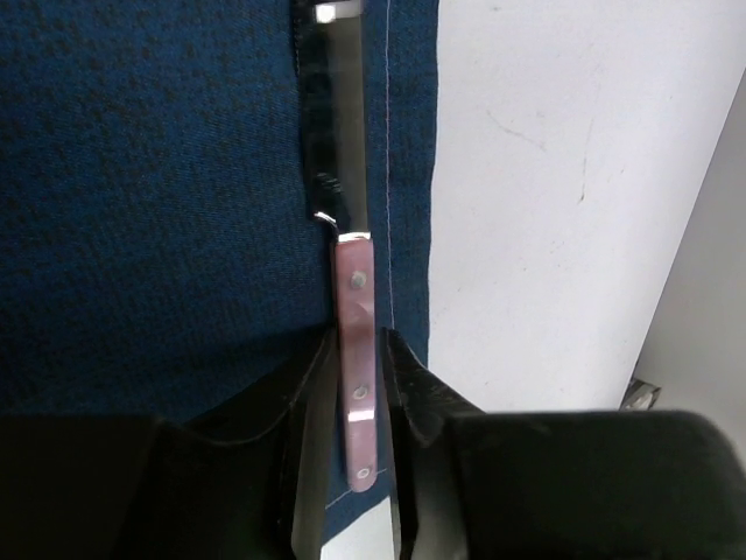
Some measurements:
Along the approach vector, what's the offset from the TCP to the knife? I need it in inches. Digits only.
1
